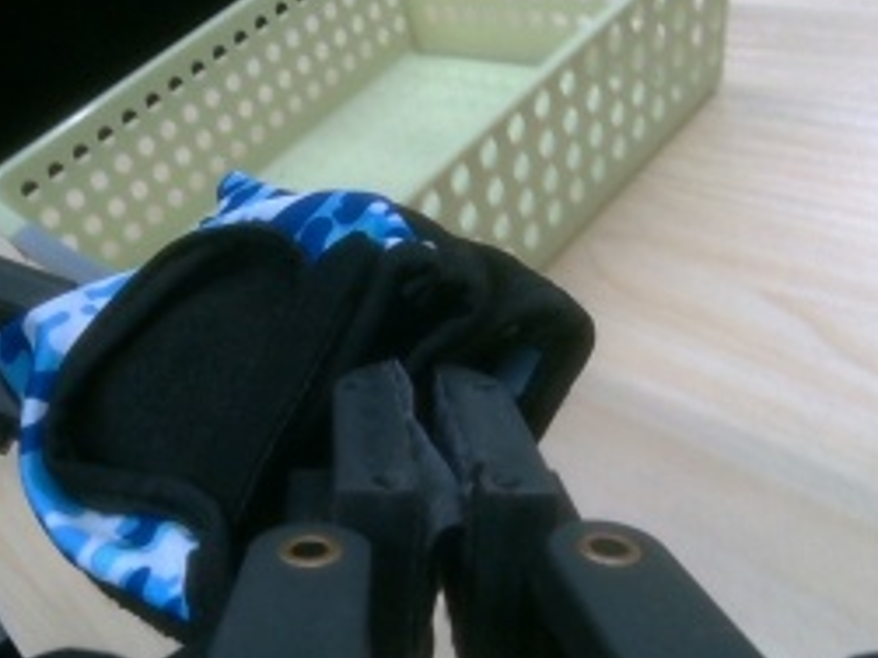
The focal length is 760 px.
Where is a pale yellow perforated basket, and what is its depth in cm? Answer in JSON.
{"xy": [463, 85], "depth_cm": 42.8}
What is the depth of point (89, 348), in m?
0.11
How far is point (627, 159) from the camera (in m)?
0.32
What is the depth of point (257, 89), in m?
0.41
